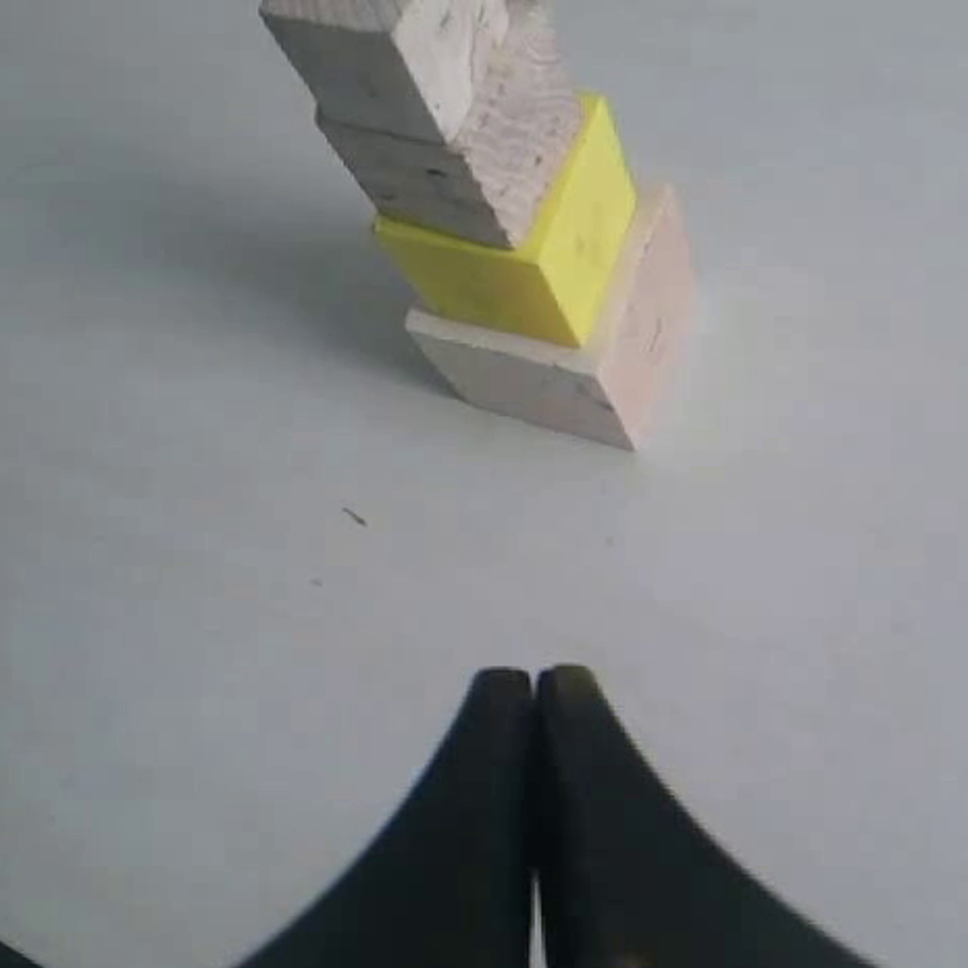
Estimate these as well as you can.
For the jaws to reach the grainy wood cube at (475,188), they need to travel 1.2 centimetres to the left, 4.5 centimetres up and 18.2 centimetres forward.
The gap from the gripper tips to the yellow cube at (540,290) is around 21.8 centimetres.
